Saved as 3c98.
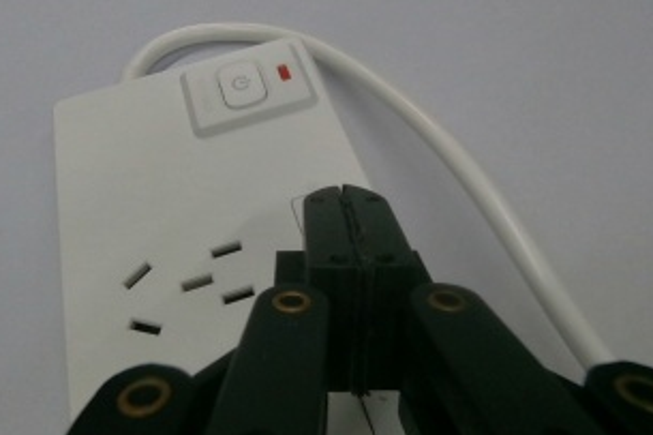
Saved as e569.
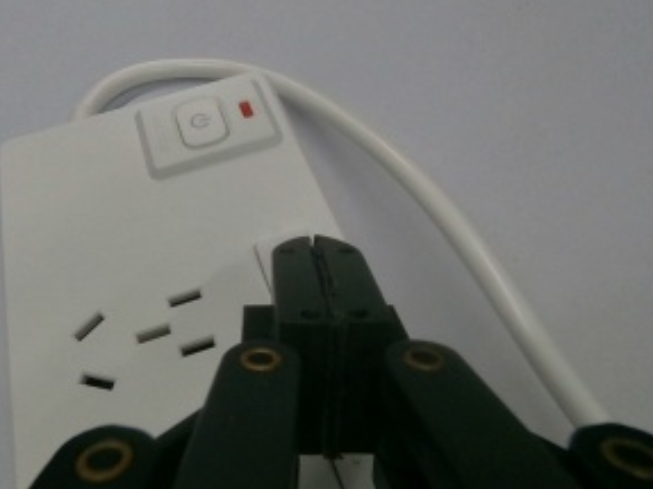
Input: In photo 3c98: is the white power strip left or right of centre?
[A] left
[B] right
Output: [A]
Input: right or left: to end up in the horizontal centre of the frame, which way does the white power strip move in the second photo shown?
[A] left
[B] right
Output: [B]
